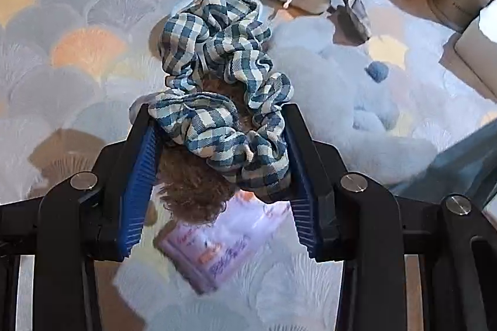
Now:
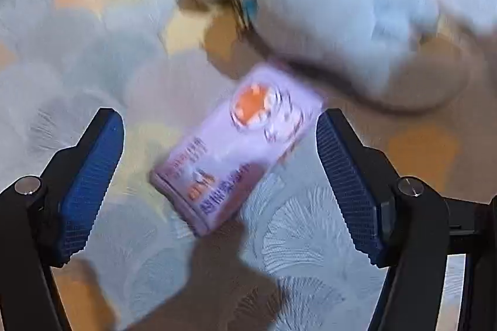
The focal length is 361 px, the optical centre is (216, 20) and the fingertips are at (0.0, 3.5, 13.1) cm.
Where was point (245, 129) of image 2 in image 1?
[247, 205]
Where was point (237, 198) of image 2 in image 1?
[240, 263]
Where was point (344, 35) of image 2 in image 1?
[333, 131]
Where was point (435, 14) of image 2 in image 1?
[396, 111]
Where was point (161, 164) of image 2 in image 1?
[169, 232]
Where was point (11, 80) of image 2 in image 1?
[3, 133]
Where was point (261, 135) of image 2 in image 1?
[260, 211]
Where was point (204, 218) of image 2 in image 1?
[212, 279]
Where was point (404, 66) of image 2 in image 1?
[375, 154]
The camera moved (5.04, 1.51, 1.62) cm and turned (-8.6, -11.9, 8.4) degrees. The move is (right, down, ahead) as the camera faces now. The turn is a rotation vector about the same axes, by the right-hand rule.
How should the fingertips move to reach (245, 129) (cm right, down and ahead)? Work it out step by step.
Same point in image 1: (247, 205)
Lens distortion: large, but it has little effect on this depth
Corrected for the turn = (247, 205) rotated by (8.6, 11.9, -8.4) degrees = (343, 136)
Disparity in x = 343 - 245 = 98 px
Pixels from centre = 343 - 216 = 127 px
Depth = (focal length · move right - pixels from centre · move ahead) / disparity = (361 · 5.04 - 127 · 1.62) / 98 = (1819.44 - 205.74) / 98 = 1613.7 / 98 = 16.5 cm
Right of the camera ≈ 1.3 cm
Down from the camera ≈ 5.1 cm
Offset = (right, down, depth) - fingertips = (1.3, 5.1, 16.5) - (0.0, 3.5, 13.1) = (1.3, 1.6, 3.4) cm
Would closing now pinch that exact spot? no
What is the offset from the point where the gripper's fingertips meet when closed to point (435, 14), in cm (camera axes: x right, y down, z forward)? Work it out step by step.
Same point in image 1: (396, 111)
Lens distortion: large, but it has little effect on this depth
Corrected for the turn = (396, 111) rotated by (8.6, 11.9, -8.4) degrees = (506, 28)
Disparity in x = 506 - 435 = 71 px
Pixels from centre = 506 - 216 = 290 px
Depth = (focal length · move right - pixels from centre · move ahead) / disparity = (361 · 5.04 - 290 · 1.62) / 71 = (1819.44 - 469.8) / 71 = 1349.64 / 71 = 19.0 cm
Right of the camera ≈ 13.3 cm
Down from the camera ≈ -0.4 cm
Offset = (right, down, depth) - fingertips = (13.3, -0.4, 19.0) - (0.0, 3.5, 13.1) = (13.3, -3.9, 5.9) cm
Would closing now pinch that exact spot? no
